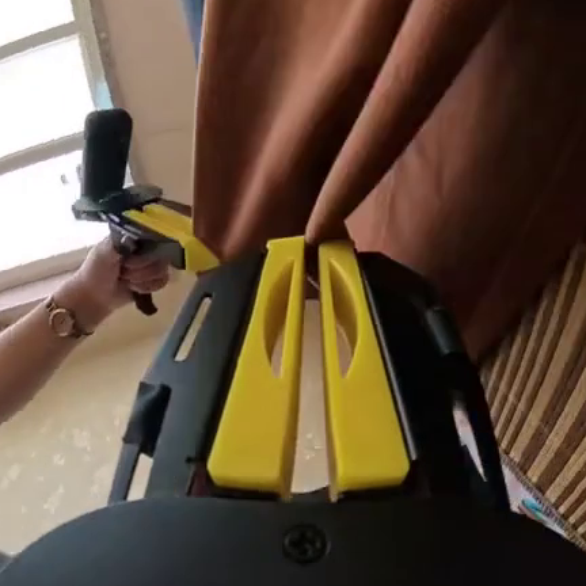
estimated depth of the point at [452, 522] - 4.8 centimetres
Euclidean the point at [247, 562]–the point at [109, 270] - 35.4 centimetres
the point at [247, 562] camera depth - 4.6 centimetres
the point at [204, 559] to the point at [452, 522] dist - 3.6 centimetres
